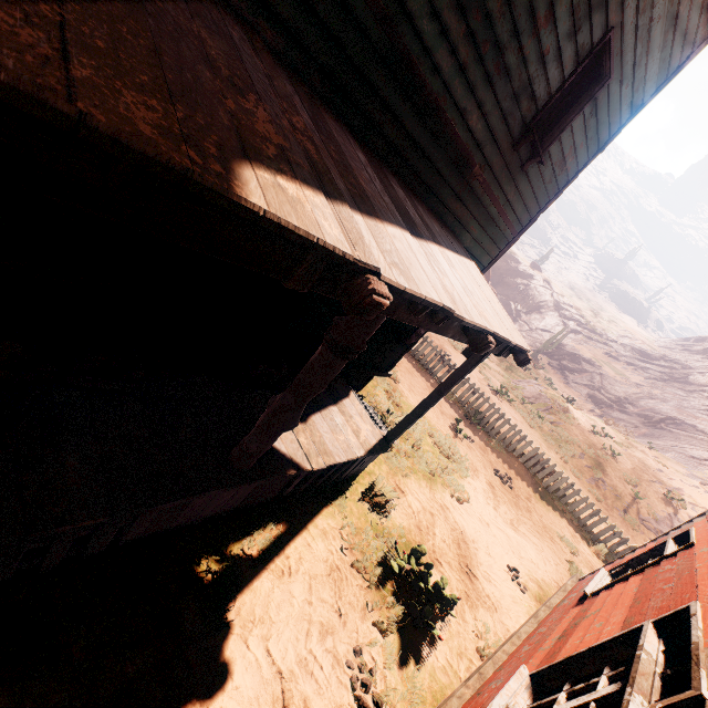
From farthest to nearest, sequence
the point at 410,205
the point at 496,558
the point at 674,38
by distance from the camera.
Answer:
the point at 496,558
the point at 674,38
the point at 410,205

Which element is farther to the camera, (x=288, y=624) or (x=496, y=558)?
(x=496, y=558)

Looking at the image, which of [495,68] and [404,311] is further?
[495,68]

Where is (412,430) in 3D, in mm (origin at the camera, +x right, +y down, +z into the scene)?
(1488, 1970, 9070)

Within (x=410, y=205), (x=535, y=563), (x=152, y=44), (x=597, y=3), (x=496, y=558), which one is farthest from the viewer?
(x=535, y=563)

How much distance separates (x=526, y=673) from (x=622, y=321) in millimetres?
75805

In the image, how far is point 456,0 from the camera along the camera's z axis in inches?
127

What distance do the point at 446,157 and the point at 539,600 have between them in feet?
26.7

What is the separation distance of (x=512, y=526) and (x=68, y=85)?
10.7 metres

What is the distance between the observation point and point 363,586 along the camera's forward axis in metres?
4.85

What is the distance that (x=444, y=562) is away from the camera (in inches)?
249

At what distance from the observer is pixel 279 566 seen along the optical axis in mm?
4258

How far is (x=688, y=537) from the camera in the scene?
5.26 metres

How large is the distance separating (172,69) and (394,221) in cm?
170

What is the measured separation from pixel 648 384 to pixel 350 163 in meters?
54.2

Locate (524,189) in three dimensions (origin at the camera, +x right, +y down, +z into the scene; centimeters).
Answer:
(292, -281, 605)

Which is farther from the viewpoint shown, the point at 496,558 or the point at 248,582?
the point at 496,558

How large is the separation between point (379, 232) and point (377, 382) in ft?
26.4

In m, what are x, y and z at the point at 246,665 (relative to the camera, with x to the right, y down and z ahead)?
(-1.03, 2.96, 3.37)

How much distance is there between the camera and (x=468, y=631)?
5.48m

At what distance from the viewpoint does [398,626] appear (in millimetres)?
4754

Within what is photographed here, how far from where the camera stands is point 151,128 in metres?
0.93

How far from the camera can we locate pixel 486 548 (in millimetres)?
7504
